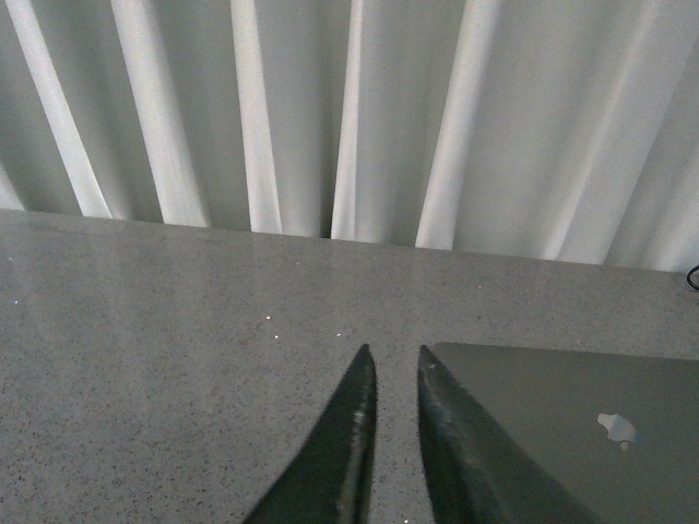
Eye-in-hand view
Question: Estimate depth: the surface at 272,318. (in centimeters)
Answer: 51.3 cm

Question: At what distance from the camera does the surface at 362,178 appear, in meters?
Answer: 0.603 m

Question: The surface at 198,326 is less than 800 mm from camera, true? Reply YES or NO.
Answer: YES

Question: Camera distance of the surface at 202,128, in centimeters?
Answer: 62.9 cm

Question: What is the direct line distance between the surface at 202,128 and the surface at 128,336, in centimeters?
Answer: 31.9 cm

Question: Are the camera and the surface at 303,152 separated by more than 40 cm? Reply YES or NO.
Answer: YES

